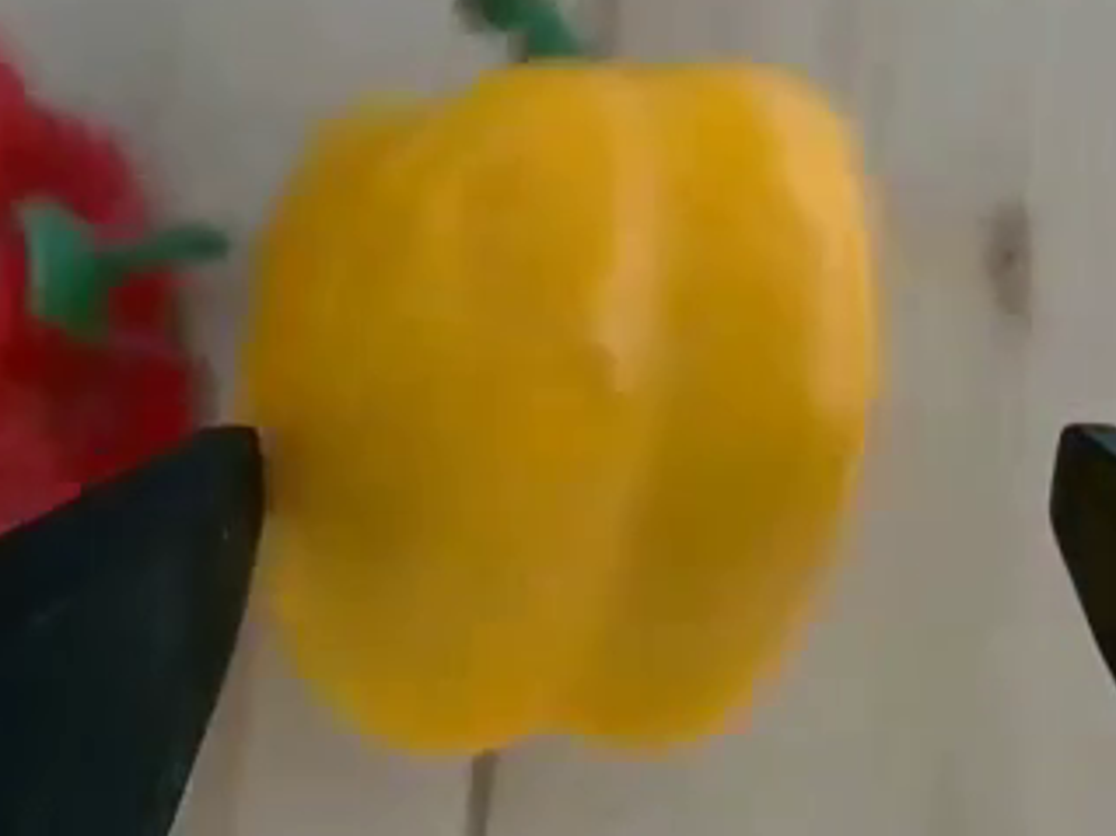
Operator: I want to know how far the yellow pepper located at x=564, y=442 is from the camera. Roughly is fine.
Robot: The yellow pepper located at x=564, y=442 sits about 104 millimeters away.
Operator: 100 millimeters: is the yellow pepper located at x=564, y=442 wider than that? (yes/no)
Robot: No.
